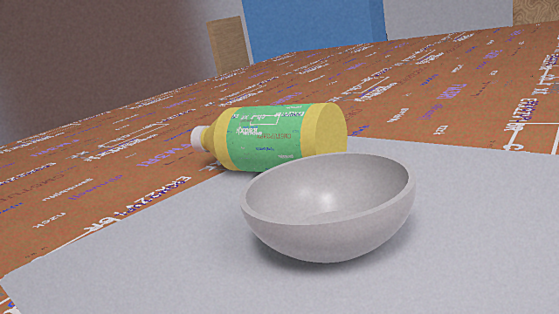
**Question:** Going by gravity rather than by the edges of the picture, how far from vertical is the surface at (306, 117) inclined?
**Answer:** 55°

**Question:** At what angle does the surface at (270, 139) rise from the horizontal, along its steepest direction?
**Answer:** 71°

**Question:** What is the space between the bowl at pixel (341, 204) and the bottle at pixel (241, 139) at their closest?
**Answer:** 33 mm

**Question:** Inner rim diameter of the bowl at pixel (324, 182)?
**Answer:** 108 mm

